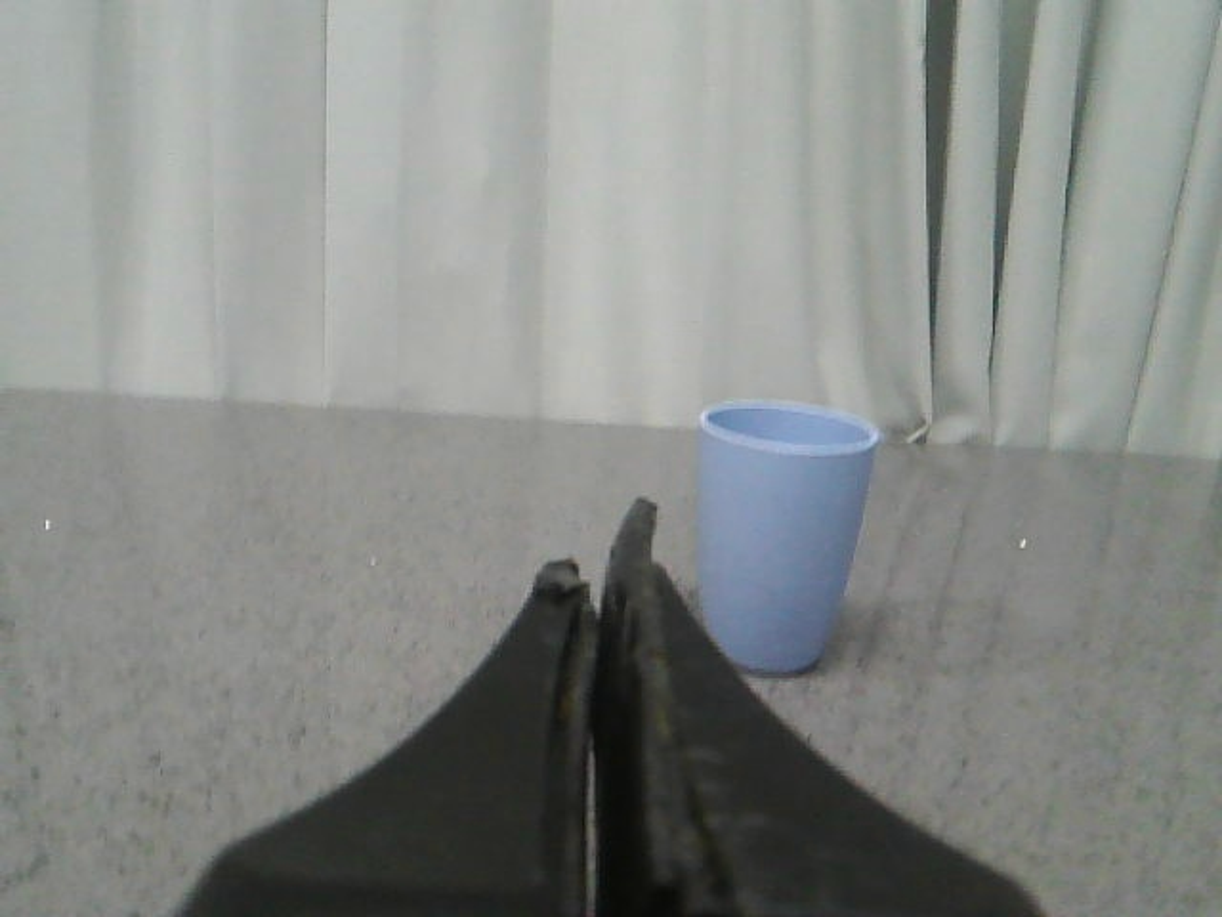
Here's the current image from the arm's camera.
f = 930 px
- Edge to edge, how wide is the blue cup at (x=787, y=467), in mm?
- Around 68 millimeters, I'd say.
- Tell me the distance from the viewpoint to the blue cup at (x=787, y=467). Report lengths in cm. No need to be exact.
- 38 centimeters.
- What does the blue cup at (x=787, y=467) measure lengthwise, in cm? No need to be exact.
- I'd guess 13 centimeters.
